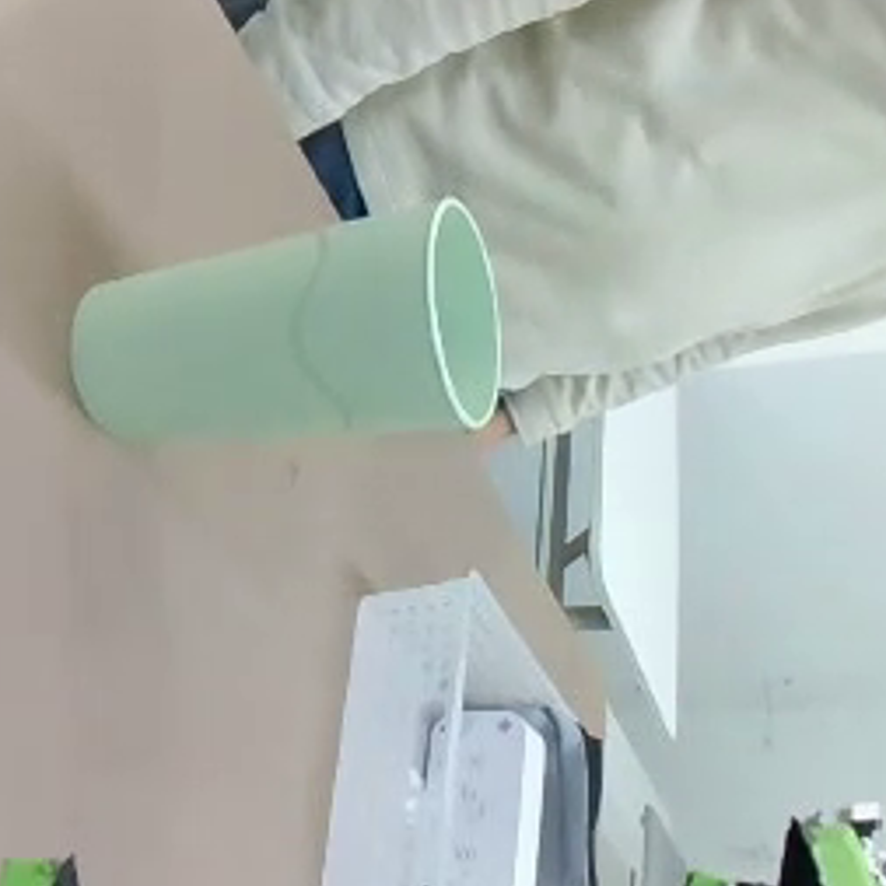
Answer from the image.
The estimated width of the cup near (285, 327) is 3.0 in.
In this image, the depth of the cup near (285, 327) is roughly 18.0 in.
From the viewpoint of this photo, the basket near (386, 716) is 28.4 in away.
